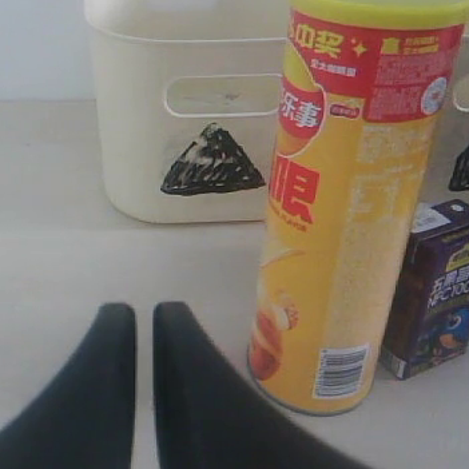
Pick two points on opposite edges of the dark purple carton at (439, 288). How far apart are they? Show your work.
Actual size ~ 9.5 cm
Endpoints: (416, 373), (464, 203)
Size in pixels = sqrt((464 - 416)**2 + (373 - 203)**2) = 177 px
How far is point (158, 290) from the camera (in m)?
0.421
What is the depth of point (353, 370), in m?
0.321
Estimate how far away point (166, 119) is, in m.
0.429
